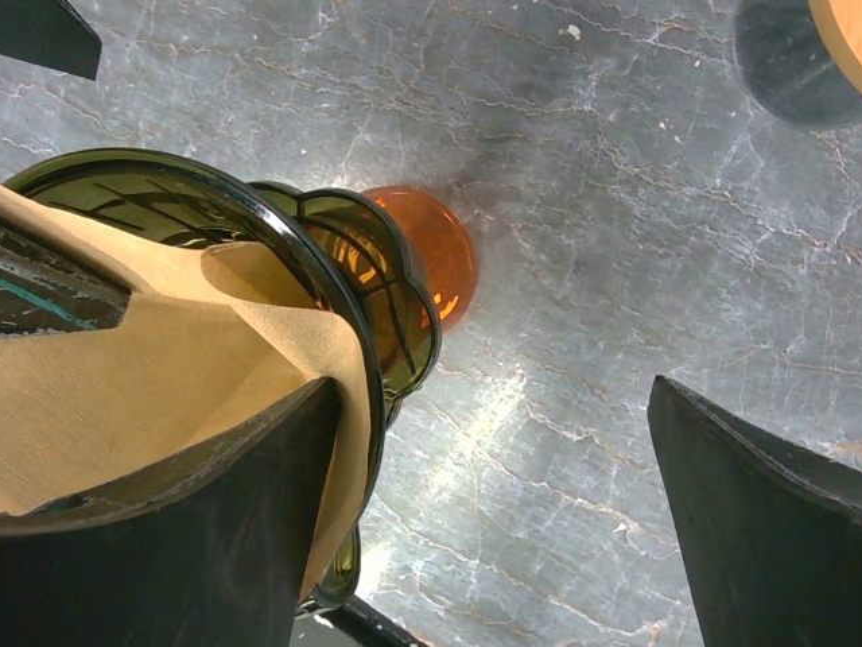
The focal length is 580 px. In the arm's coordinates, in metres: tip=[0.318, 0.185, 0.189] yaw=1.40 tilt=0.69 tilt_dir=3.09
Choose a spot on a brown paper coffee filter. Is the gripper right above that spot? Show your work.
Brown paper coffee filter: pixel (151, 367)
Spot straight below the gripper: (525, 293)
Offset right in the image ~ -0.077 m
Offset up in the image ~ 0.011 m, ignoring height (the point only appears below the landing spot because of the viewpoint)
Image right, in the arm's axes = (cos(yaw), sin(yaw)) = (cos(1.40), sin(1.40)) = (0.170, 0.985)
Image up, in the arm's axes = (-sin(yaw), cos(yaw)) = (-0.985, 0.170)
Move = offset right * image right + offset up * image up = -0.077 * (0.170, 0.985) + 0.011 * (-0.985, 0.170) = (-0.024, -0.074) m
New position = tip + move = (0.318, 0.185) + (-0.024, -0.074) = (0.294, 0.111) m
Length of the move = sqrt((-0.024)**2 + (-0.074)**2) = 0.078 m
Lined up (within 0.02 m)? 0.078 >= 0.02, so no
